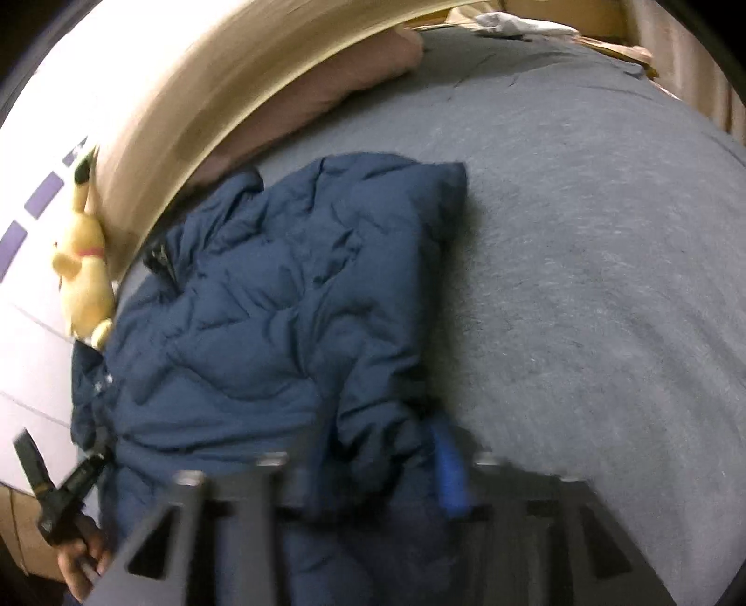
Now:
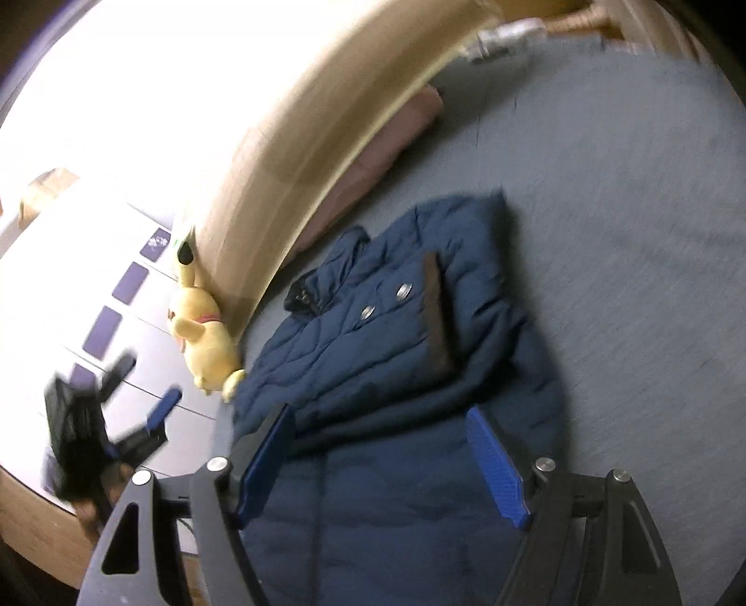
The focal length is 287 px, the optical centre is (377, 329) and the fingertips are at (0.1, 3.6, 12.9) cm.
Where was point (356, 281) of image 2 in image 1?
[221, 247]
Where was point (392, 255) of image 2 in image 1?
[270, 222]
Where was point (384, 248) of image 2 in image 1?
[264, 209]
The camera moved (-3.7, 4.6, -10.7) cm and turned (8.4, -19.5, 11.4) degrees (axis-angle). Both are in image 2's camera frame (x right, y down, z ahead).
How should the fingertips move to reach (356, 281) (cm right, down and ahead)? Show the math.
Same point in image 1: (221, 247)
Lens distortion: too large to triangulate
Depth by eye: about 36.1 cm
Right of the camera = (x - centre x) * depth / focal length = (356 - 377) * 36.1 / 287 = -2.6 cm
Down from the camera = (y - centre y) * depth / focal length = (281 - 329) * 36.1 / 287 = -6.0 cm
From the fingertips = (right, down, depth) - fingertips = (-2.6, -6.0, 36.1) - (0.1, 3.6, 12.9) = (-2.7, -9.6, 23.2) cm
Between the fingers? no
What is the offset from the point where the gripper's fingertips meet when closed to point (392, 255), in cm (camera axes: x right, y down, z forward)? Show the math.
Same point in image 1: (270, 222)
Lens distortion: too large to triangulate
Depth by eye: about 31.9 cm
Right of the camera: about 1.7 cm
Down from the camera: about -8.5 cm
From the fingertips = (right, down, depth) - fingertips = (1.7, -8.5, 31.9) - (0.1, 3.6, 12.9) = (1.6, -12.1, 19.0) cm
Between the fingers? no
